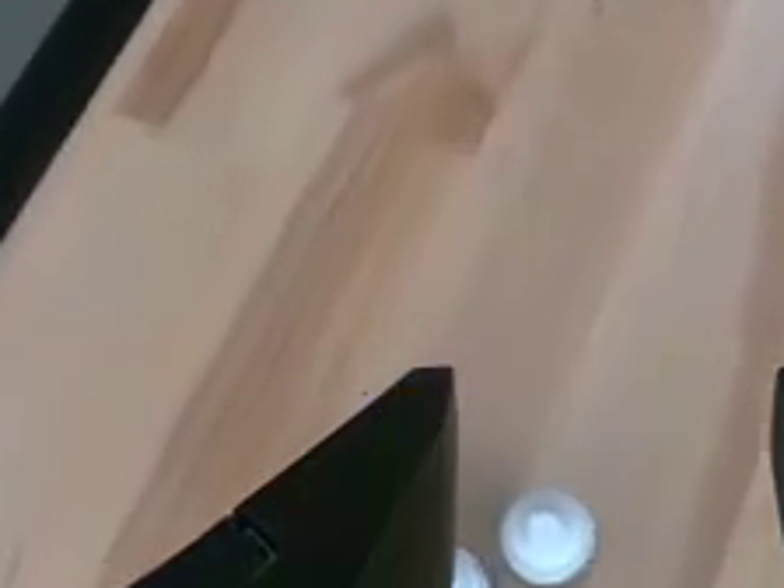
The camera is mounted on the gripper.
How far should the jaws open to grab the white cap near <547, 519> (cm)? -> Probably around 1.8cm.
